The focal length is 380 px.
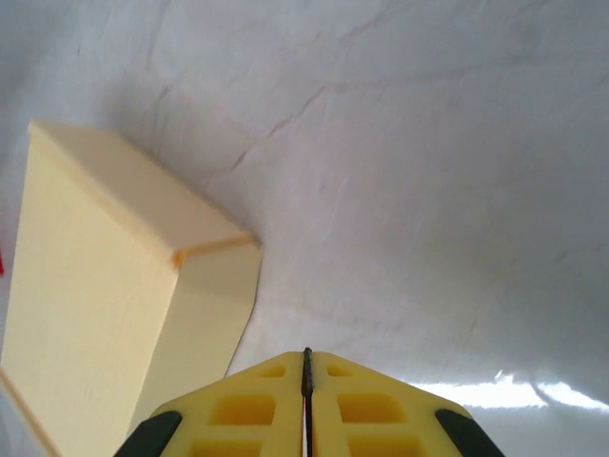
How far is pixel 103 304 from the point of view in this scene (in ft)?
0.48

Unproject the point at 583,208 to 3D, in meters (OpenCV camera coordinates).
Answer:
(0.073, -0.006, 0.095)

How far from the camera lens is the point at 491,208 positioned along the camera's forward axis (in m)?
0.11

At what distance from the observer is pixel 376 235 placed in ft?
0.41

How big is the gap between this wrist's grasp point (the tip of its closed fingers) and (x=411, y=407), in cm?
3.5

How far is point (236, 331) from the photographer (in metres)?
0.16

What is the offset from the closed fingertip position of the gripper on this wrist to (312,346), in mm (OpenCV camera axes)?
(3, 10, 54)

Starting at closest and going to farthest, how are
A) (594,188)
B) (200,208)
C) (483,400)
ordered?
(594,188) < (483,400) < (200,208)

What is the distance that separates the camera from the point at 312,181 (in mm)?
137

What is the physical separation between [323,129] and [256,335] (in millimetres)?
91

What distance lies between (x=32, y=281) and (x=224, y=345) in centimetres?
9.9

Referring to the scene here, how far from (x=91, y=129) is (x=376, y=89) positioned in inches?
5.43

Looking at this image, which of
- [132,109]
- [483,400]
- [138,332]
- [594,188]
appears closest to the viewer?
[594,188]

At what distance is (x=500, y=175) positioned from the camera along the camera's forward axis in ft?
0.34

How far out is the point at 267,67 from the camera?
14.1 centimetres

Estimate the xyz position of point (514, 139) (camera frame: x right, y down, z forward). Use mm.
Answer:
(59, -25, 101)

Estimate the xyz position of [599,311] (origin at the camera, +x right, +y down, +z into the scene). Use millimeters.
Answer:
(78, 21, 96)

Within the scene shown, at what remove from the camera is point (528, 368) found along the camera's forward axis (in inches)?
4.21

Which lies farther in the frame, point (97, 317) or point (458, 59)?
point (97, 317)

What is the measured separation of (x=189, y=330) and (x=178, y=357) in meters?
0.01

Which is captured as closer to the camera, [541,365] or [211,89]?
[541,365]

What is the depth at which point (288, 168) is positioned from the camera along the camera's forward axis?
0.14 meters

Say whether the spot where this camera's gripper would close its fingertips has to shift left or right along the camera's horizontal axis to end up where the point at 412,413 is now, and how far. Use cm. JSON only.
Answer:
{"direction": "right", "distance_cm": 1.7}

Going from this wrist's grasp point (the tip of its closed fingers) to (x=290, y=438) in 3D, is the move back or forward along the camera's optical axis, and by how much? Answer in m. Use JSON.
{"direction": "back", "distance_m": 0.037}

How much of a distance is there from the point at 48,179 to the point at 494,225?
0.17 m

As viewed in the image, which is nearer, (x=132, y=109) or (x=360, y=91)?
(x=360, y=91)

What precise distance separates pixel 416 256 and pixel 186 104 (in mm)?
118
